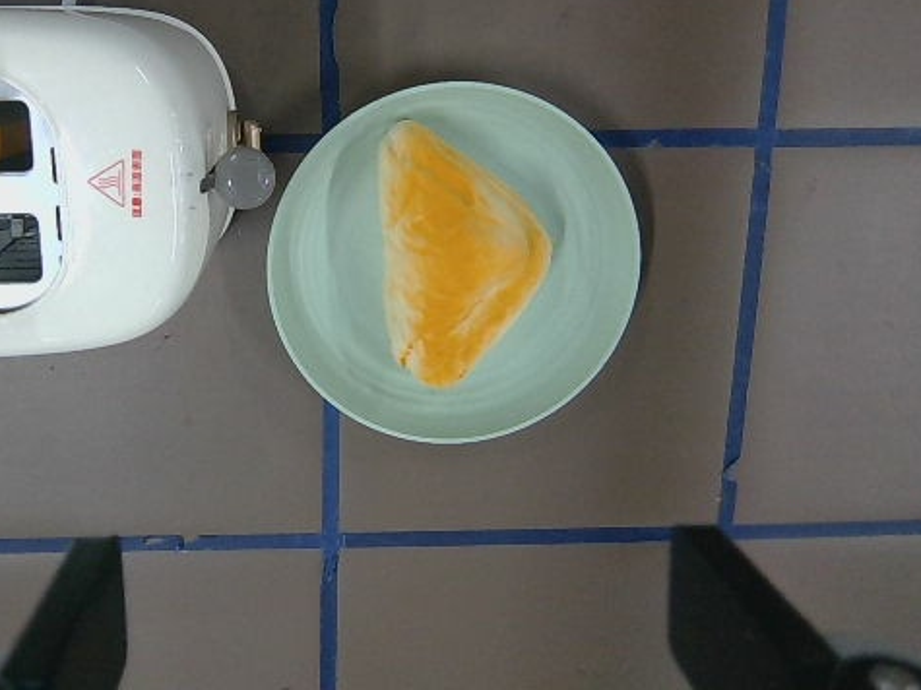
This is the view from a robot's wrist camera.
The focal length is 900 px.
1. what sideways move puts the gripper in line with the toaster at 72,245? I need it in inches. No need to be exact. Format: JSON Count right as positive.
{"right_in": -4}
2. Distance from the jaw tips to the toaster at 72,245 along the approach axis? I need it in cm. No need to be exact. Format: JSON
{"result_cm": 18}
